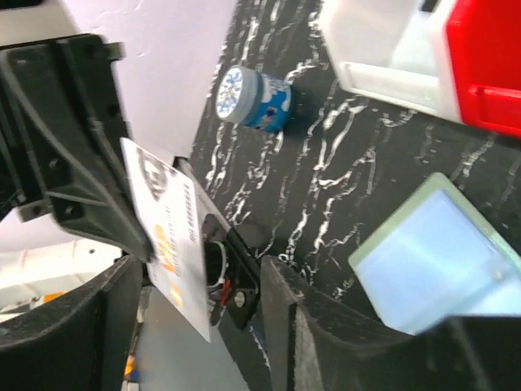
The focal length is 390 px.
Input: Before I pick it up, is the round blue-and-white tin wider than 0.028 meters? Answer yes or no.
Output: Yes
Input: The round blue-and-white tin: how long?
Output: 0.092 meters
